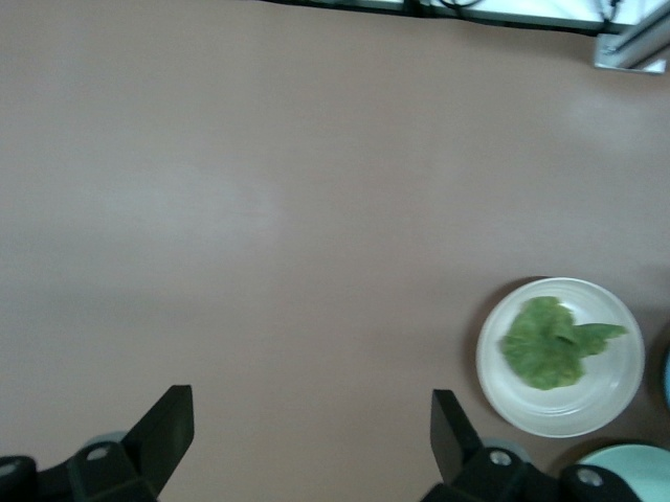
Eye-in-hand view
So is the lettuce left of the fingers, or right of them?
right
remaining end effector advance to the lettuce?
33.2 cm
